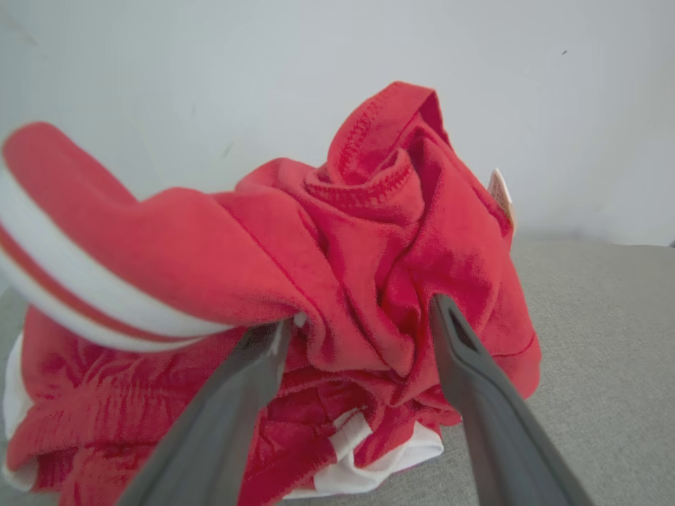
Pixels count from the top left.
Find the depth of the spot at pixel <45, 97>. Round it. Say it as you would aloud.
Thirty centimetres.
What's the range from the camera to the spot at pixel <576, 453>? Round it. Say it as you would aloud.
Sixteen centimetres.
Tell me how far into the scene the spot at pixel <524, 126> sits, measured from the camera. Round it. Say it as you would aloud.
Forty-one centimetres.
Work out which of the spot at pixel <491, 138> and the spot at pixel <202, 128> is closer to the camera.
The spot at pixel <202, 128>.
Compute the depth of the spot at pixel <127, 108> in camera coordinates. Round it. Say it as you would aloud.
Thirty-two centimetres.
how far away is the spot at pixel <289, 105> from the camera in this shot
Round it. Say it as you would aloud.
Thirty-four centimetres.
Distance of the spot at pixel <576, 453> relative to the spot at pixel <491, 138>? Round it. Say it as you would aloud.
Thirty-six centimetres.
